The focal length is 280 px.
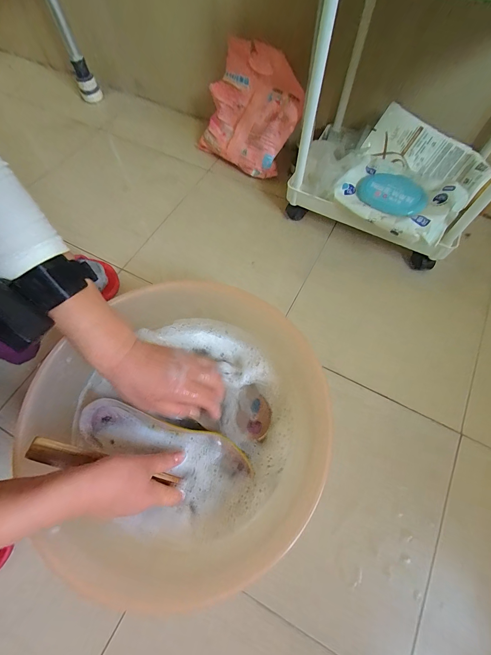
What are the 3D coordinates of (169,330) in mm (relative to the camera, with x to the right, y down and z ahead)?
(-109, 6, 409)

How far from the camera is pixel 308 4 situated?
1.320 feet

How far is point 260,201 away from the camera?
58.5 centimetres

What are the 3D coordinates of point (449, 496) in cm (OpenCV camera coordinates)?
(27.1, 22.6, 36.5)

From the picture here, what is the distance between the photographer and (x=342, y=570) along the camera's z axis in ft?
1.07

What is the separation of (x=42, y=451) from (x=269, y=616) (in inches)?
12.16

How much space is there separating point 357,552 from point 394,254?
1.503ft

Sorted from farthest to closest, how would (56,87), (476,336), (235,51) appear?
(56,87) > (235,51) > (476,336)

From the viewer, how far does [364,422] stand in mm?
400

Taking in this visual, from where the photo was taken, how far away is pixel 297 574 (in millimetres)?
323

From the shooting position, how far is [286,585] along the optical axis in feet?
1.04

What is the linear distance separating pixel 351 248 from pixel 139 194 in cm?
44.6

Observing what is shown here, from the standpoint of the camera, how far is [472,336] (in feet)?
1.59

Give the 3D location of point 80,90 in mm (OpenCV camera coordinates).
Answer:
(-409, -584, 739)

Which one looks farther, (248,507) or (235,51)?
(235,51)

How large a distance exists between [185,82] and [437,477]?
3.011ft

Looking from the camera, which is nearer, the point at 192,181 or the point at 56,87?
the point at 192,181

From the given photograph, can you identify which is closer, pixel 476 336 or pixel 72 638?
pixel 72 638

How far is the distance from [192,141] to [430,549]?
85.8 centimetres

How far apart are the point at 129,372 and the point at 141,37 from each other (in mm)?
812

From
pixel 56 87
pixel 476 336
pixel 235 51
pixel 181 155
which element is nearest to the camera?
pixel 476 336

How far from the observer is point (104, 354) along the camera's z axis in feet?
0.92

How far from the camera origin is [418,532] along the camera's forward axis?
1.147ft
